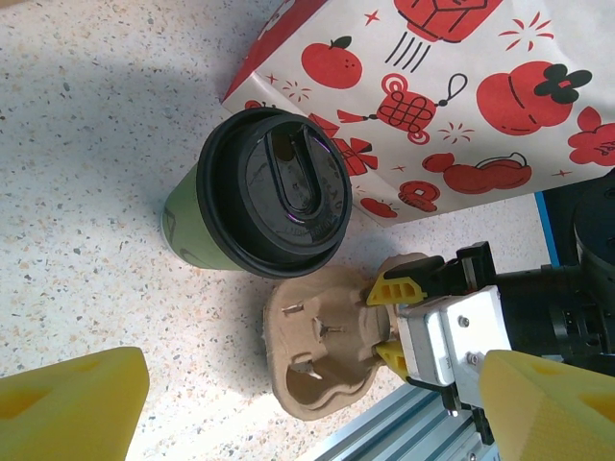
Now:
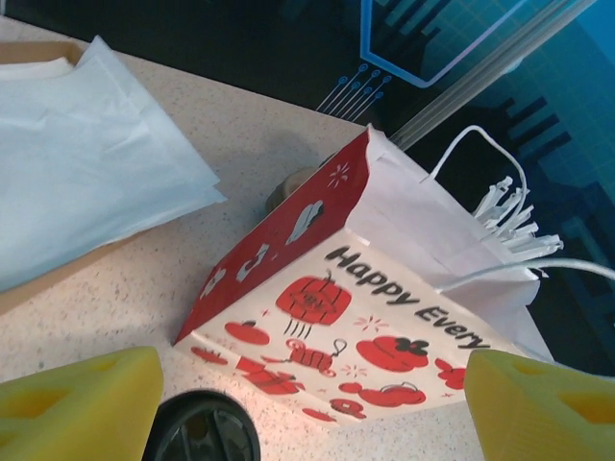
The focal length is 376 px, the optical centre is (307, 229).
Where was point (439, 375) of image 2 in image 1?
[571, 139]
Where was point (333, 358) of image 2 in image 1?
[437, 110]
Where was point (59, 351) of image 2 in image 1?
[86, 75]
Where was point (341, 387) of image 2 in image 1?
[426, 162]
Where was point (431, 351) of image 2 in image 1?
[586, 94]
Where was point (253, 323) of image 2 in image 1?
[347, 42]
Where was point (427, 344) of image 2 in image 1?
[588, 78]
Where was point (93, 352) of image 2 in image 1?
[129, 88]
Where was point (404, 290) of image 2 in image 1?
out of view
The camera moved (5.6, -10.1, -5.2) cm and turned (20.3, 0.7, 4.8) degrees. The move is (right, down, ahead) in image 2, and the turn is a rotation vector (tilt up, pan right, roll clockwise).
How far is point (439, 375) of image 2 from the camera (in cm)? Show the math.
In image 1: (571, 139)
Lens distortion: small
Corrected for the turn = (571, 139) rotated by (-20.3, -0.7, -4.8) degrees = (554, 253)
Shift in y = 253 - 375 = -122 px
Pixels from centre = 253 - 229 = 24 px
Depth = (focal length * move down - pixels from centre * move ahead) / shift = (376 * (-10.1) - 24 * (-5.2)) / (-122) = (-3797.6 - (-124.8)) / (-122) = -3672.8 / (-122) = 30.1 cm
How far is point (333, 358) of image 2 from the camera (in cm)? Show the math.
In image 1: (437, 110)
Lens distortion: small
Corrected for the turn = (437, 110) rotated by (-20.3, -0.7, -4.8) degrees = (421, 237)
Shift in y = 237 - 358 = -121 px
Pixels from centre = 237 - 229 = 8 px
Depth = (focal length * move down - pixels from centre * move ahead) / shift = (376 * (-10.1) - 8 * (-5.2)) / (-121) = (-3797.6 - (-41.6)) / (-121) = -3756 / (-121) = 31.0 cm
